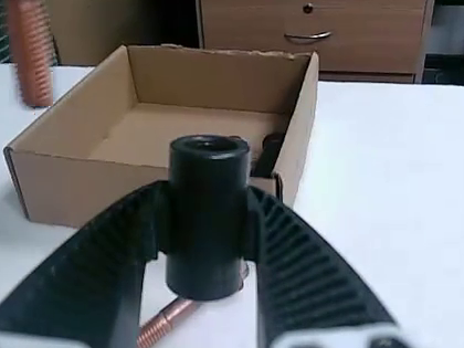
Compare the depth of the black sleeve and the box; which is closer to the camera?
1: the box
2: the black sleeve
2
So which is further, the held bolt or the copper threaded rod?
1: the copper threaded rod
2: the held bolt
1
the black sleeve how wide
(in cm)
1.9 centimeters.
